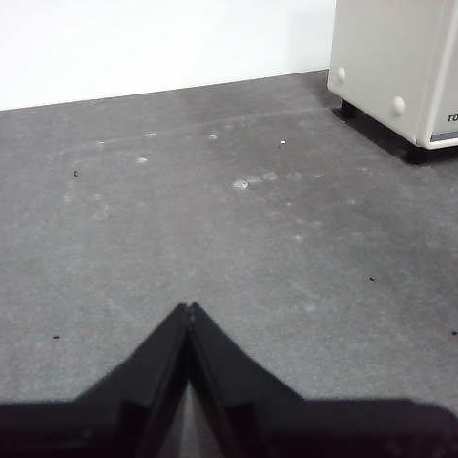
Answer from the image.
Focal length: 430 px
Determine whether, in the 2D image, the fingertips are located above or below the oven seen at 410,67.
below
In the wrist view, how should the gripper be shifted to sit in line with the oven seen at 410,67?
20.7 cm to the right; 7.2 cm up
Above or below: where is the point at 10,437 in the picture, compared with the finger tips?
below
